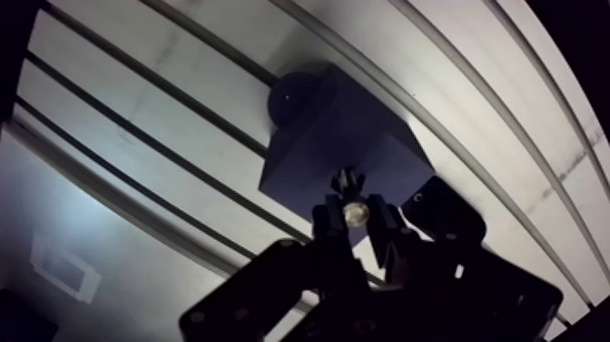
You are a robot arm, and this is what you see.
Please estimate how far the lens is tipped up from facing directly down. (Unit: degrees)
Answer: 30
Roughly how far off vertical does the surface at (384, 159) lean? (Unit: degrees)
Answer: 88
